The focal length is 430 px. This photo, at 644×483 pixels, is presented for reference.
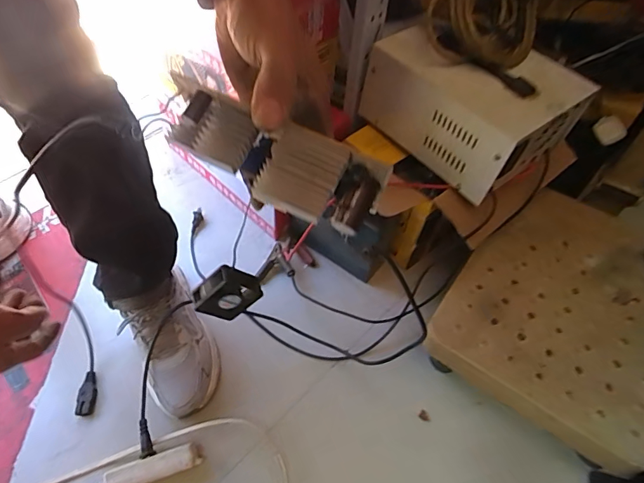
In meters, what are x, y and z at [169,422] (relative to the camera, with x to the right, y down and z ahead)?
(-0.225, 0.264, 0.609)

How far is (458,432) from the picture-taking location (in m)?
0.646

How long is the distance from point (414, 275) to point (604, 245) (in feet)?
1.004

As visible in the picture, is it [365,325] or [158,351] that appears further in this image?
[365,325]

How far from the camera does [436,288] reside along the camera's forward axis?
0.709 metres

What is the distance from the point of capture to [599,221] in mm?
794

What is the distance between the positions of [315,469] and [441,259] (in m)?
0.382

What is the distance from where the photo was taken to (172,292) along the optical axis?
2.061 ft

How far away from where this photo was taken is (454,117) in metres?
0.607

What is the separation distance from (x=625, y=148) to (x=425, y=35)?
15.28 inches

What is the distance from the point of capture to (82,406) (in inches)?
24.09

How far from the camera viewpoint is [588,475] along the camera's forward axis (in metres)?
0.612

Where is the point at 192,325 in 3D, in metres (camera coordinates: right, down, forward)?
(-0.204, 0.131, 0.651)

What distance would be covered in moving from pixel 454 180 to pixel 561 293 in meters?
0.241

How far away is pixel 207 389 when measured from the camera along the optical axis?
0.618 metres

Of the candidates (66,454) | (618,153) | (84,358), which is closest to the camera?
(66,454)

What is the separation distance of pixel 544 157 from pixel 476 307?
0.265 metres

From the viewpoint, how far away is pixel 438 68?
0.611m

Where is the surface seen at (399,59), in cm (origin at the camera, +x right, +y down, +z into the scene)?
(11.2, -27.1, 63.9)

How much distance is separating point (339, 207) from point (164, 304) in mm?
432

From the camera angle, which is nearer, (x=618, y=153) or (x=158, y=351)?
(x=158, y=351)

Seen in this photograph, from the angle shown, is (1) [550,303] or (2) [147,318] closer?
(2) [147,318]

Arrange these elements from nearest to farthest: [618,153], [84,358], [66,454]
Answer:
[66,454] → [84,358] → [618,153]
